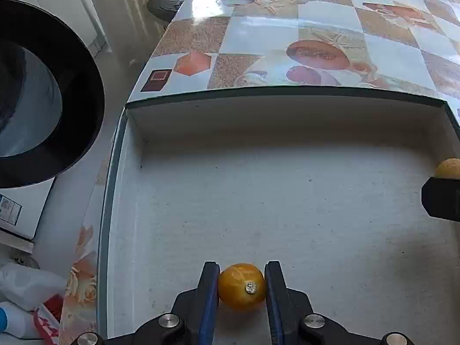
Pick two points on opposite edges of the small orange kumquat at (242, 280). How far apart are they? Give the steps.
Actual span ~ 2.1 cm
Opposite edges: (242, 262), (242, 311)
Apparent span = 311 - 262 = 49 px
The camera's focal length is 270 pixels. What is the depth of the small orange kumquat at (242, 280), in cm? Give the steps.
Depth = focal length * actual span / apparent span = 270 * 2.1 / 49 = 11.6 cm
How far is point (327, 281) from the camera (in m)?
0.130
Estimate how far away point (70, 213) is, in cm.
73.3
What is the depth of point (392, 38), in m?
0.208
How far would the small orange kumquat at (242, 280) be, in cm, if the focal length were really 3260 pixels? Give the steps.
Depth = focal length * actual span / apparent span = 3260 * 2.1 / 49 = 139.7 cm
